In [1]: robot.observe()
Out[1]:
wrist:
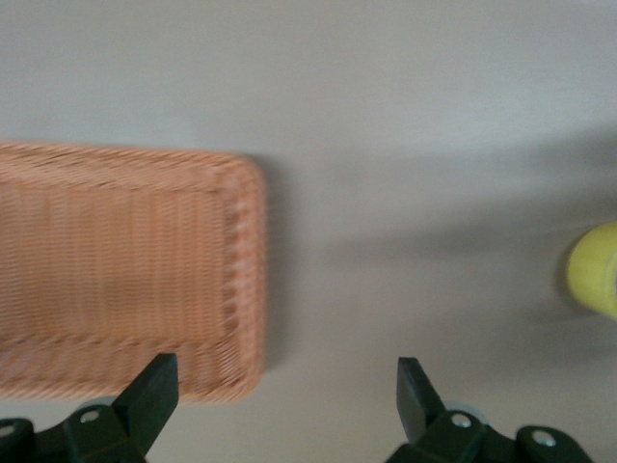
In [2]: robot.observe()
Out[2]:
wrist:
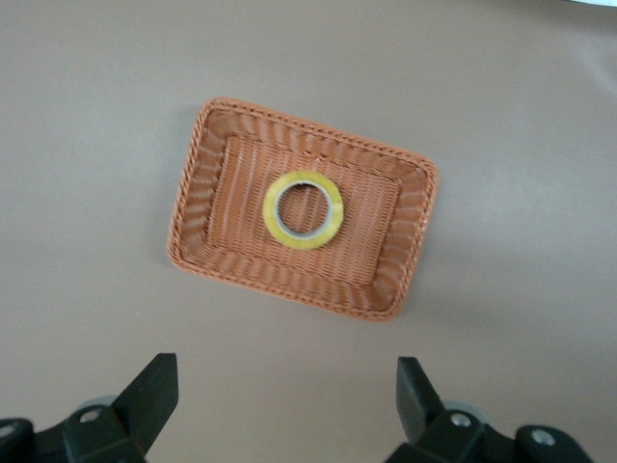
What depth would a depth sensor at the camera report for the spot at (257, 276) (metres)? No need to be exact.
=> approx. 0.55 m
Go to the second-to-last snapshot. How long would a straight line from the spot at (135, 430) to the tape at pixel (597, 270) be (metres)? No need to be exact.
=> approx. 0.45 m
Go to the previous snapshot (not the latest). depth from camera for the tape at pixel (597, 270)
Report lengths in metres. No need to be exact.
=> approx. 0.39 m
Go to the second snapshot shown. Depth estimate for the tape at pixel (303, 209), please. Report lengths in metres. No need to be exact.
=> approx. 0.58 m
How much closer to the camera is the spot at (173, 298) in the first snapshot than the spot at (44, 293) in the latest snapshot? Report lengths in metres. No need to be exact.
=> 0.16 m
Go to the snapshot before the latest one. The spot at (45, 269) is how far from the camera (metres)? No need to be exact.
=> approx. 0.40 m
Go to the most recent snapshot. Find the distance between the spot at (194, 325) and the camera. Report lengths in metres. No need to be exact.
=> approx. 0.59 m
